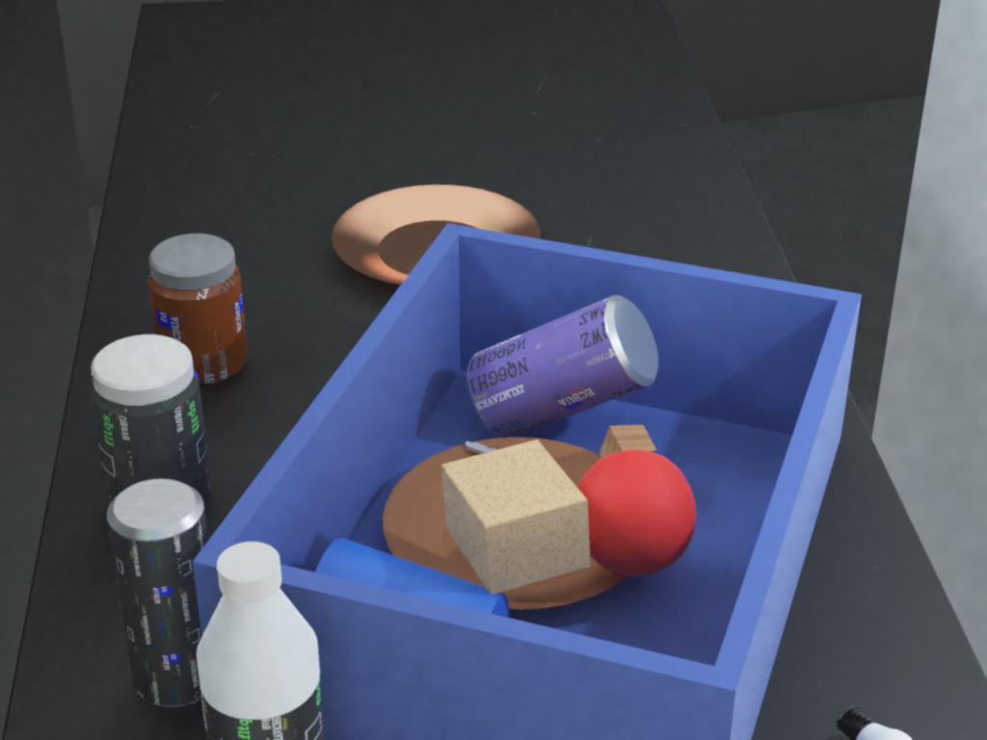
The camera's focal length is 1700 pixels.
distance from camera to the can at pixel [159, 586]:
94 cm
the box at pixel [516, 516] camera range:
97 cm
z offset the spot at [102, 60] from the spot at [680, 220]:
179 cm
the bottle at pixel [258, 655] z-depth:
83 cm
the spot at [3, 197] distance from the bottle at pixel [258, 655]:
84 cm
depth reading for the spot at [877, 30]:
376 cm
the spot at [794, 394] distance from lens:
120 cm
